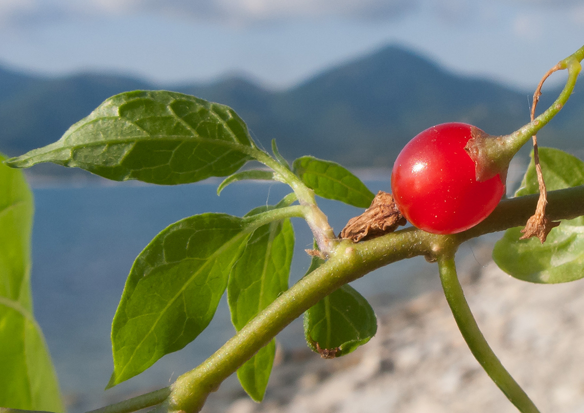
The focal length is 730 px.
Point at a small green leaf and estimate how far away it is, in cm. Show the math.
Position in the image: (152, 139)
Edges: (10, 159), (250, 136)
Size in pixels = √((250 - 10)² + (159 - 136)²) = 241 px
Physical size ≈ 2.5 cm
Distance from the camera = focal length · physical size / size in pixels = 730 · 2.5 / 241 = 7.6 cm
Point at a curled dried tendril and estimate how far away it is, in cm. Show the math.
Position in the image: (540, 216)
Edges: (540, 240), (551, 68)
Size in pixels = √((551 - 540)² + (240 - 68)²) = 172 px
Physical size ≈ 1.6 cm
Distance from the camera = focal length · physical size / size in pixels = 730 · 1.6 / 172 = 6.8 cm
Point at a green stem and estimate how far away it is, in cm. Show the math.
Position in the image: (477, 336)
Edges: (438, 258), (522, 412)
Size in pixels = √((522 - 438)² + (412 - 258)²) = 175 px
Physical size ≈ 1.7 cm
Distance from the camera = focal length · physical size / size in pixels = 730 · 1.7 / 175 = 7.1 cm
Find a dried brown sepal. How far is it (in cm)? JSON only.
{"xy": [375, 219], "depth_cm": 7.1}
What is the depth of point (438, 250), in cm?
7.0
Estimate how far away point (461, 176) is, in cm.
6.5
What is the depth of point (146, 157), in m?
0.074
